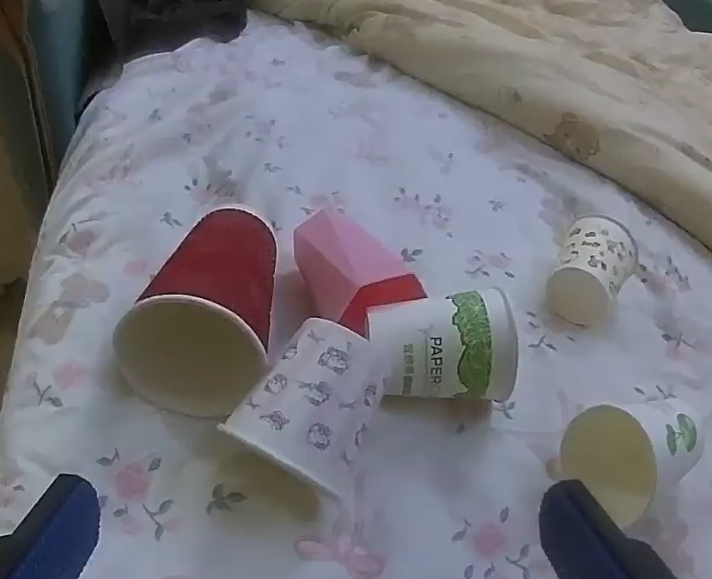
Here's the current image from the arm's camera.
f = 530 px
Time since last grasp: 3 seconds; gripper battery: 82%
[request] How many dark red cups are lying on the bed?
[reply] One
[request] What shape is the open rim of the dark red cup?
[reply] The rim of the dark red cup is round.
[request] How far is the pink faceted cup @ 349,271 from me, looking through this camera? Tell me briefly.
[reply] That's 31.4 cm.
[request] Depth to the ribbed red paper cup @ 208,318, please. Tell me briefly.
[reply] The ribbed red paper cup @ 208,318 sits about 25.1 cm away.
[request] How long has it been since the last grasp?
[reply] 3 seconds
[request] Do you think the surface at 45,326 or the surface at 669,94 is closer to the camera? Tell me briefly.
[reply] Should be the surface at 45,326.
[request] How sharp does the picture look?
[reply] Soft and slightly blurry
